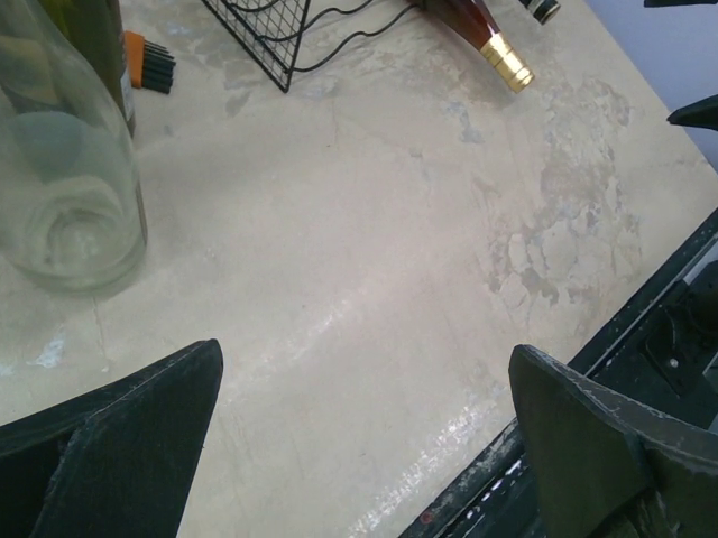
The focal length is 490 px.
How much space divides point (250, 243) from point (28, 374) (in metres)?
0.17

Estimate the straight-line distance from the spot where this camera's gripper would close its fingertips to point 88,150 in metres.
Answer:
0.16

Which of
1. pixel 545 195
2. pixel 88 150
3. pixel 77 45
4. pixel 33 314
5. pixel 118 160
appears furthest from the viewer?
pixel 545 195

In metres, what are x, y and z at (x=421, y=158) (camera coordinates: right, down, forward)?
(0.064, -0.112, 0.488)

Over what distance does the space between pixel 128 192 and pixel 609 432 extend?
25.6 centimetres

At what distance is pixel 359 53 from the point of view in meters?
0.51

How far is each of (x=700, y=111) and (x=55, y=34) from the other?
351mm

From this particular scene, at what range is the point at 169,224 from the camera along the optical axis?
385mm

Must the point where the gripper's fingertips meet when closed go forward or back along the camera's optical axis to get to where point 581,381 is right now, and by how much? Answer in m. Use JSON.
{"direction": "back", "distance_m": 0.045}

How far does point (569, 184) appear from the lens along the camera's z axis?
1.797 feet

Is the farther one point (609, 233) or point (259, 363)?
point (609, 233)

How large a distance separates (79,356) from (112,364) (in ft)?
0.07

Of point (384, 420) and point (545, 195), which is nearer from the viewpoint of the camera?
point (384, 420)

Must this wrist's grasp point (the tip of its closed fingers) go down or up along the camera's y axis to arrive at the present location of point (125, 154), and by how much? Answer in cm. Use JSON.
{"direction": "up", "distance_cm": 8.2}

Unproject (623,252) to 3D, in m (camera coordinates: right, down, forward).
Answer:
(0.306, -0.019, 0.540)

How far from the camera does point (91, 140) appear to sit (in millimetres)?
219

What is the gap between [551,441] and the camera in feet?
0.35

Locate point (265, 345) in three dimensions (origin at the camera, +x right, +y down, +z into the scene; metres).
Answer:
(-0.071, 0.059, 0.377)

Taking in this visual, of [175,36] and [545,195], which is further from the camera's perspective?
[545,195]

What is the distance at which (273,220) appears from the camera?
0.41 m

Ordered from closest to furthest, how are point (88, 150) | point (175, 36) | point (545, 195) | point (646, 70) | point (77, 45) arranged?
point (88, 150) < point (77, 45) < point (175, 36) < point (545, 195) < point (646, 70)

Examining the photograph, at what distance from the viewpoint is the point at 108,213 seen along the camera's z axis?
261 millimetres

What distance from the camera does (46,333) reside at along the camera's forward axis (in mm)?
334

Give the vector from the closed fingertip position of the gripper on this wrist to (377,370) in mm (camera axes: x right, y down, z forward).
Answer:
(14, 59, 251)

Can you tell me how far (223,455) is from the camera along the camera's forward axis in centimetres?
34.3

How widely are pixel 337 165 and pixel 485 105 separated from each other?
0.21 meters

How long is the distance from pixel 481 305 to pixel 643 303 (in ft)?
0.71
